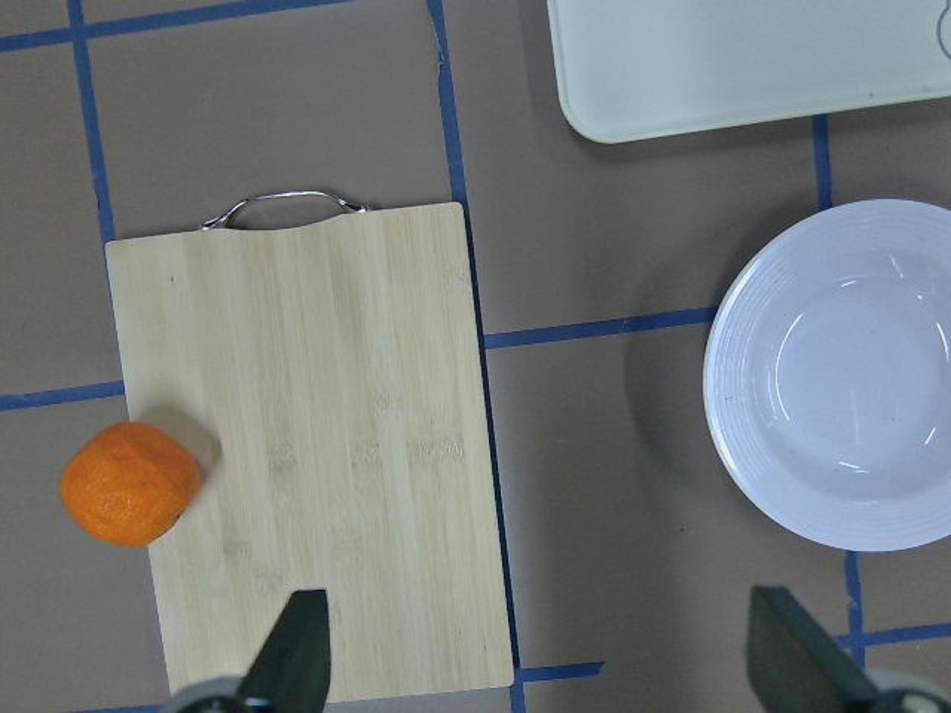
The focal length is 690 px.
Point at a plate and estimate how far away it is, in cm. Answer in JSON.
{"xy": [841, 373], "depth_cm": 45.8}
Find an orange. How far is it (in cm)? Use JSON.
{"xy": [131, 483], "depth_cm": 41.5}
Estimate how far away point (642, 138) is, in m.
0.455
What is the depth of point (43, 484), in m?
0.493
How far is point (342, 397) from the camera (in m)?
0.472
